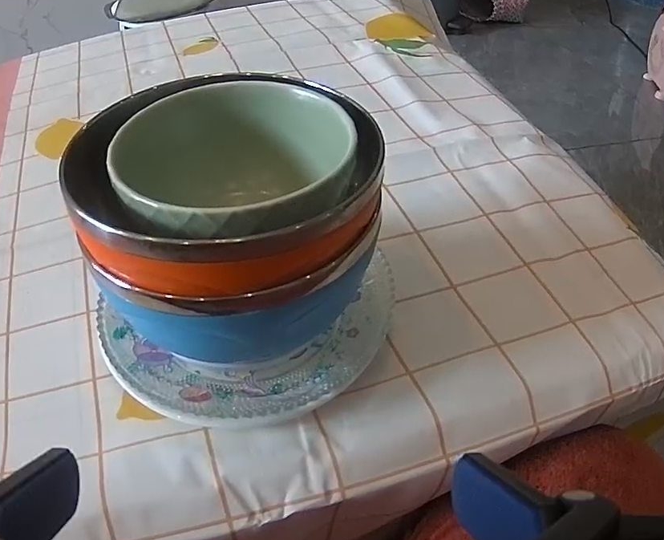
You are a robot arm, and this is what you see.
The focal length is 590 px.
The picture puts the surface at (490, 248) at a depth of 346 mm.
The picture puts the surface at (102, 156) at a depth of 221 mm.
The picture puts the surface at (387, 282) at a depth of 297 mm.
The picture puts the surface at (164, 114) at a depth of 247 mm.
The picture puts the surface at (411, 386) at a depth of 271 mm.
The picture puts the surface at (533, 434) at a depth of 263 mm.
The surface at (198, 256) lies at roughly 187 mm from the camera.
